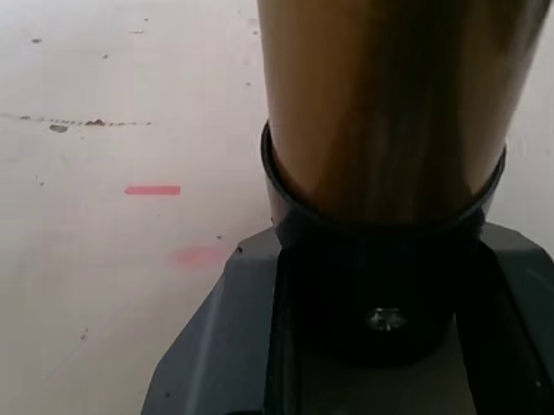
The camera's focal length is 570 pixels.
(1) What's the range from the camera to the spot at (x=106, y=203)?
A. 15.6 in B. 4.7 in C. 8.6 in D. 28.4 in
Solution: B. 4.7 in
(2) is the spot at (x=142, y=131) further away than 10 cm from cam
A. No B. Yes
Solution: B. Yes
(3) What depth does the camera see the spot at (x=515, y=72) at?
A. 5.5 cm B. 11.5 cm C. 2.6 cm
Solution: A. 5.5 cm
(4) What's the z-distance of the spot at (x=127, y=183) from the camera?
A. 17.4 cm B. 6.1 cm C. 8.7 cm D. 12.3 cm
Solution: D. 12.3 cm
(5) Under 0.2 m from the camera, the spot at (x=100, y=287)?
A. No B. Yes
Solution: B. Yes
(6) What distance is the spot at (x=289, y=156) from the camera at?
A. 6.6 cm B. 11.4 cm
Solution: A. 6.6 cm
